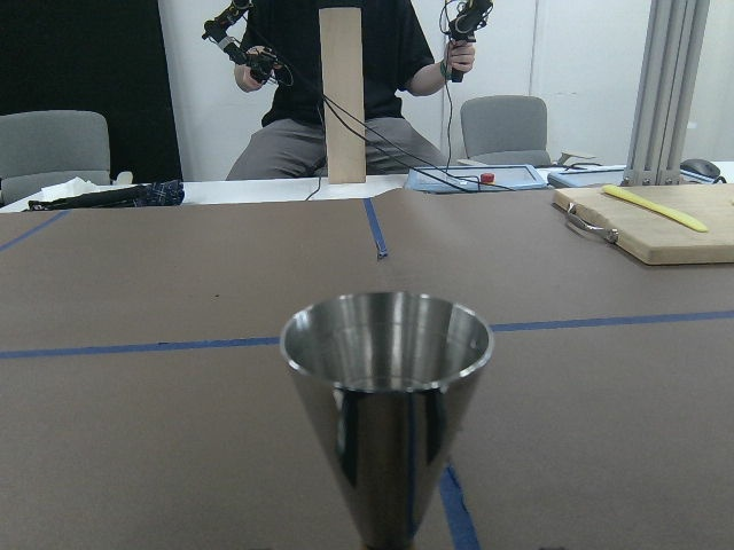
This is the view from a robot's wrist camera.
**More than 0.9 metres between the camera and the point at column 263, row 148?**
Yes

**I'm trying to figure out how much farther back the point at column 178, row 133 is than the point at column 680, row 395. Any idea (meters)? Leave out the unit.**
2.17

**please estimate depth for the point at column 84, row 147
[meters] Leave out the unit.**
2.23

